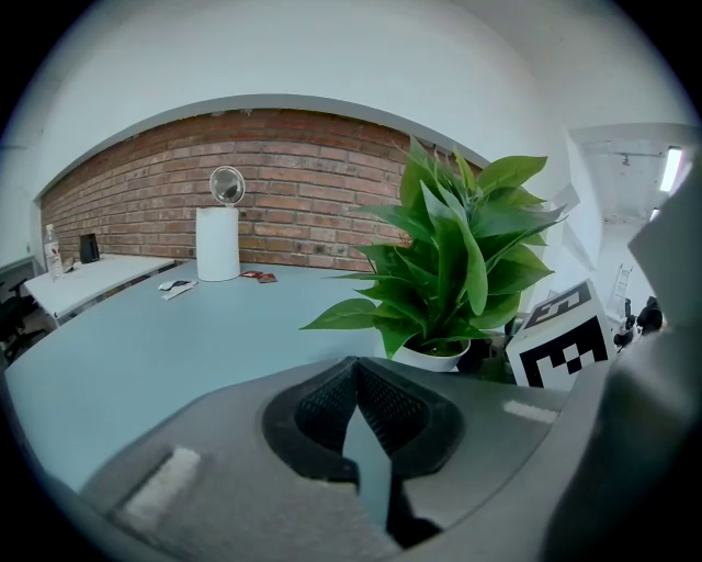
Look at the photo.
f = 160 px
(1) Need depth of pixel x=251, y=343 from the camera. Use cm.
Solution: Roughly 22.7 cm from the viewpoint.
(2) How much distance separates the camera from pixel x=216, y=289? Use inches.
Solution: Close to 14.6 in.
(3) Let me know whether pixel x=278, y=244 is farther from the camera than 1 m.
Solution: nope
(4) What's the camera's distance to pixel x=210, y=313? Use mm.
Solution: The depth is 270 mm.
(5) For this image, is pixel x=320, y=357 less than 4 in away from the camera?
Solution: nope
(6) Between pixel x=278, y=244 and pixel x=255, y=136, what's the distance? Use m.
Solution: About 0.472 m apart.
